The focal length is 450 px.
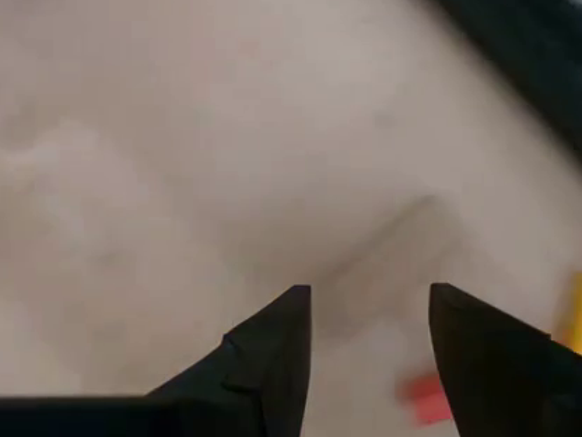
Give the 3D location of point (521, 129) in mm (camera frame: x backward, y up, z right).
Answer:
(-215, 44, 114)

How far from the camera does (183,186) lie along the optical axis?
220mm

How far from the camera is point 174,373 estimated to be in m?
0.221

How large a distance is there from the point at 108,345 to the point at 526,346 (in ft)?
0.658

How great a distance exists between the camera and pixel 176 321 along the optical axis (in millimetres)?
220

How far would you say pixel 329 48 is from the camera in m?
0.217

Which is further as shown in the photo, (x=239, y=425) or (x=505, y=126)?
(x=505, y=126)

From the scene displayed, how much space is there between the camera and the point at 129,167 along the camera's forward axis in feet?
0.724

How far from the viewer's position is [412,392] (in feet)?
0.708

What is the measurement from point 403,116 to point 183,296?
0.448 ft

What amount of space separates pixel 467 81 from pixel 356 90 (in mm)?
55

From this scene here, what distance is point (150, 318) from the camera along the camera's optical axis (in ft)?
0.724

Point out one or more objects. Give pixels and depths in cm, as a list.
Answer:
- tan block (388,255): 21.6 cm
- red block (426,397): 21.5 cm

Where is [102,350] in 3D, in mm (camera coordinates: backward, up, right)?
(-222, -63, -89)

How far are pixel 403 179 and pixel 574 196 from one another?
0.087m

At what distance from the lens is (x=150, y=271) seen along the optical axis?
22.1 cm
